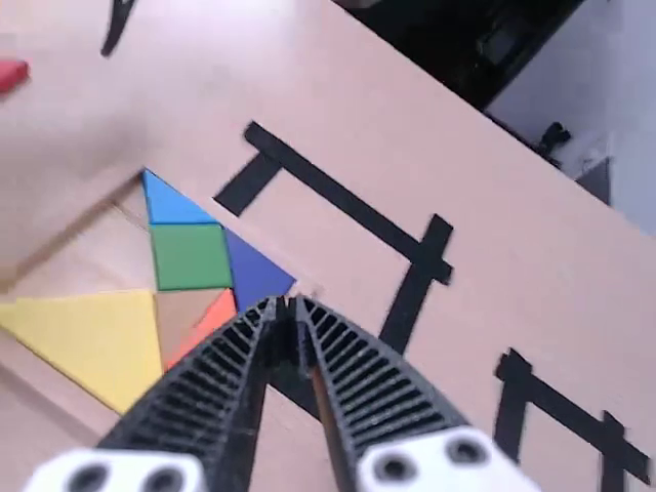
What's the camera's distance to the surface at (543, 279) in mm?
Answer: 338
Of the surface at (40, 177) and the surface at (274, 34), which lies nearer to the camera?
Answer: surface at (40, 177)
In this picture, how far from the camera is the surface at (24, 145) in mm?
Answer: 237
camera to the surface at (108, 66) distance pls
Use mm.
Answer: 286
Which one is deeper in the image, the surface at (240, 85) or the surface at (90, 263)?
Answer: surface at (240, 85)
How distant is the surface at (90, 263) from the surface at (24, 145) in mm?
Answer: 76
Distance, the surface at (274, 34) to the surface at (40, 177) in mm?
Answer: 216
